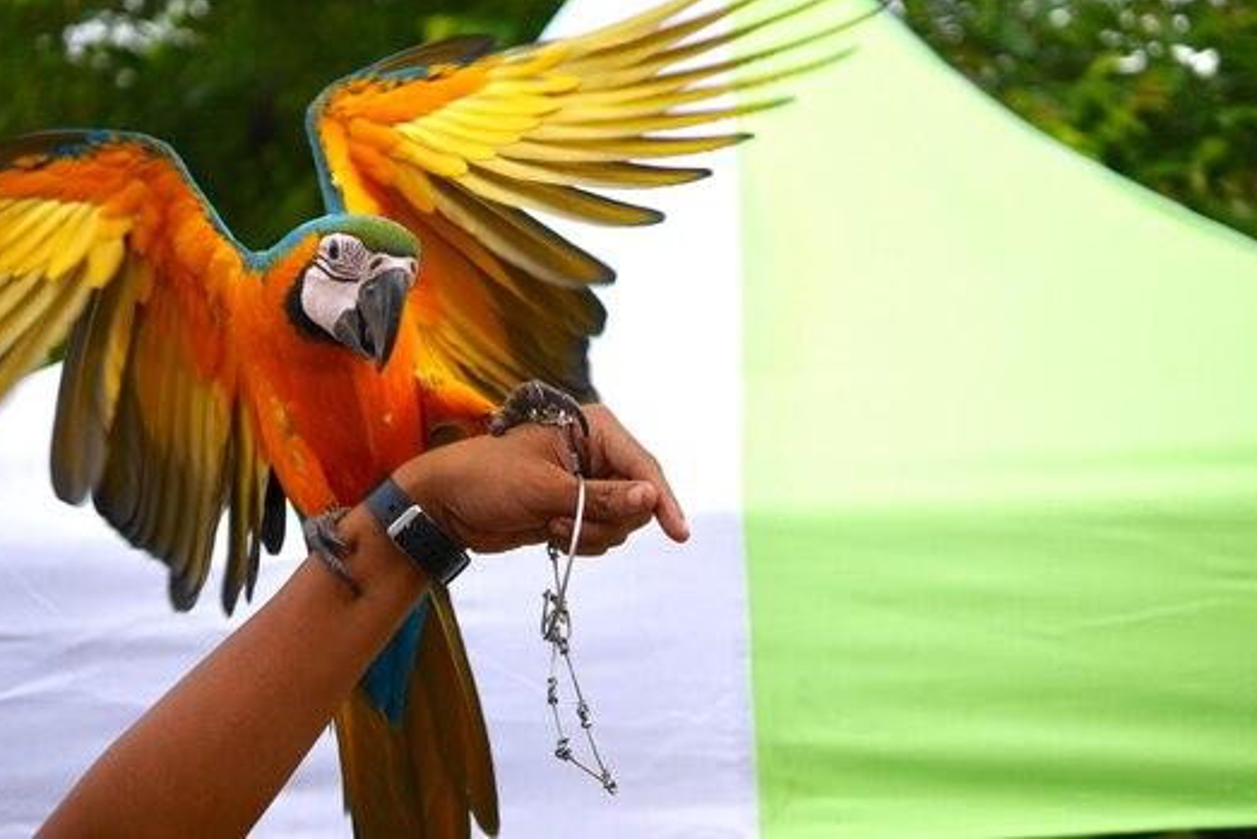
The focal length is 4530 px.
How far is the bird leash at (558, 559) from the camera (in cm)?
237.0
